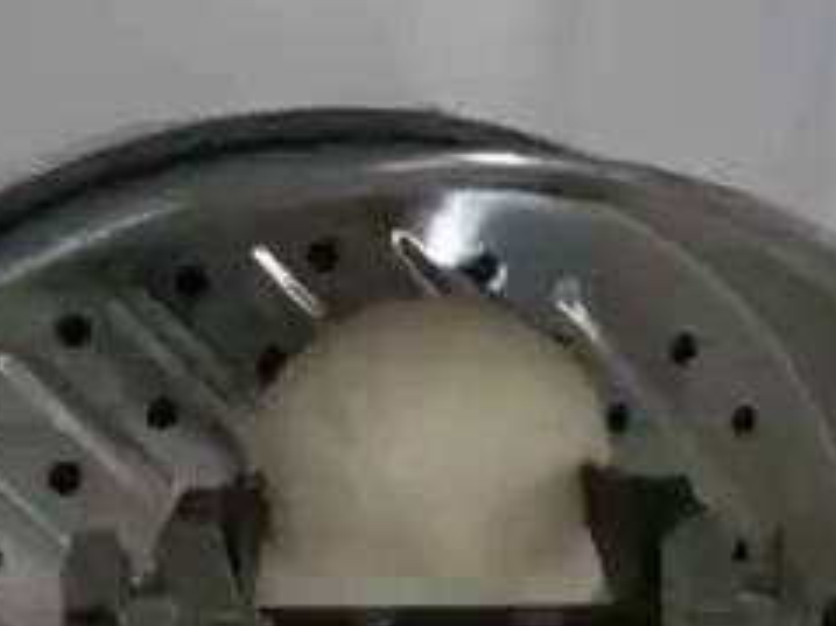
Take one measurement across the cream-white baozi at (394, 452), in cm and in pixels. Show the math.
True size ~ 6.6 cm
Endpoints: (253, 454), (610, 449)
Size in the image = sqrt((610 - 253)**2 + (454 - 449)**2) = 357 px
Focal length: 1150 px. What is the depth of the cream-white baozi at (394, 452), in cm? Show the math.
Distance = focal length * true size / size in the image = 1150 * 6.6 / 357 = 21.3 cm
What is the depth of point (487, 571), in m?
0.192
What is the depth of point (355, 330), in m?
0.217
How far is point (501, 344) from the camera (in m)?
0.213
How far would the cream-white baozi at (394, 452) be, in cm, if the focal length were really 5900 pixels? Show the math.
Distance = focal length * true size / size in the image = 5900 * 6.6 / 357 = 109.1 cm
